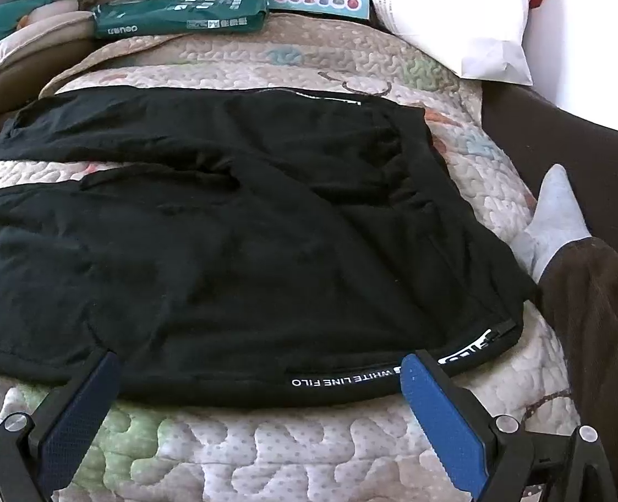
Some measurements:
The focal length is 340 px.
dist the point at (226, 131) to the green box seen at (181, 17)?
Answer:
34.4 centimetres
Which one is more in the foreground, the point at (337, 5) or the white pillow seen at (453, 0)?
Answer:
The white pillow seen at (453, 0)
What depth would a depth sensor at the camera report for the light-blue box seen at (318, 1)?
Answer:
52.9 centimetres
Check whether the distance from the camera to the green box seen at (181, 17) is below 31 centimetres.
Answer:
No
